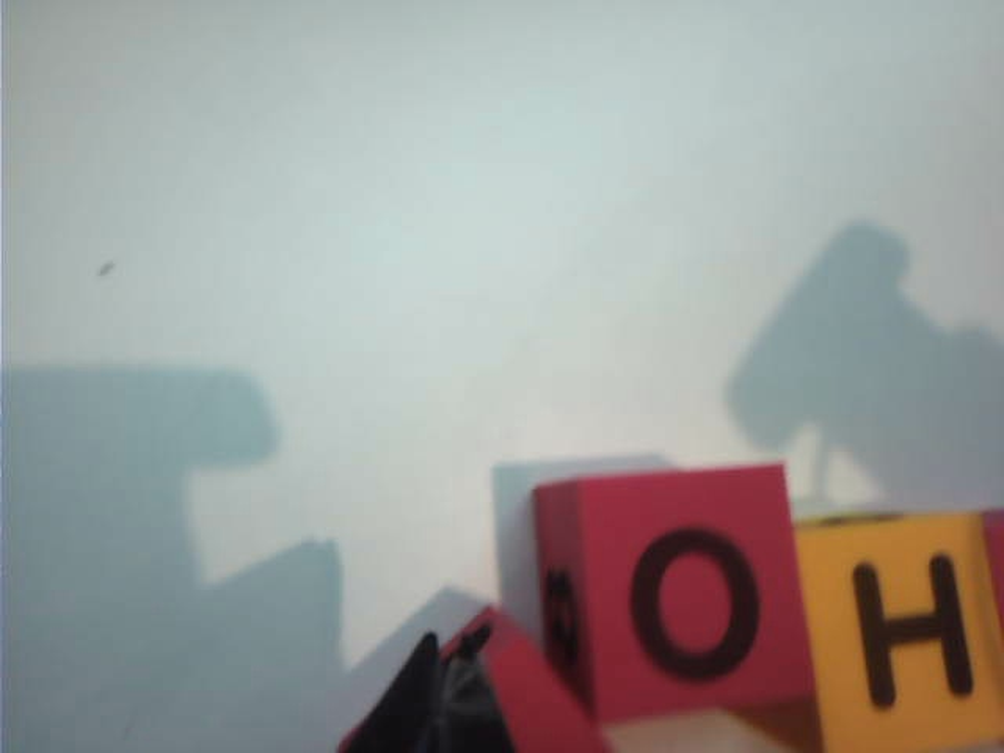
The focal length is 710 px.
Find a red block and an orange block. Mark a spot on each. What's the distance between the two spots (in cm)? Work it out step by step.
Red block: pixel (670, 589), depth ≈ 15.7 cm
Orange block: pixel (901, 612), depth ≈ 16.4 cm
Difference across the image ≈ 5.5 cm
Depth difference = 16.4 - 15.7 = 0.7 cm
Distance = √(difference across the image² + depth difference²) = √(5.5² + 0.7²) = 5.5 cm
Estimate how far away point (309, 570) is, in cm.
19.2
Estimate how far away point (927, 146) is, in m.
0.252
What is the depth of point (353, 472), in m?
0.199
